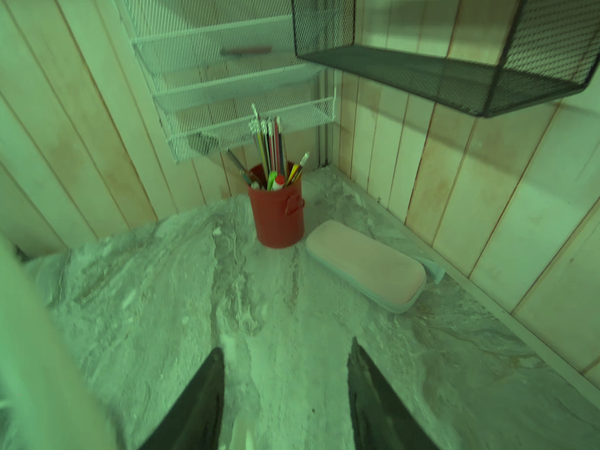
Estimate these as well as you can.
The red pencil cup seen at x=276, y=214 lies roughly 33.3 cm from the fingertips.
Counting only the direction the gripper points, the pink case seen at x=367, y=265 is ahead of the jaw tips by 23.8 cm.
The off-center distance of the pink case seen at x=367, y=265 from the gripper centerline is 10.8 cm right.
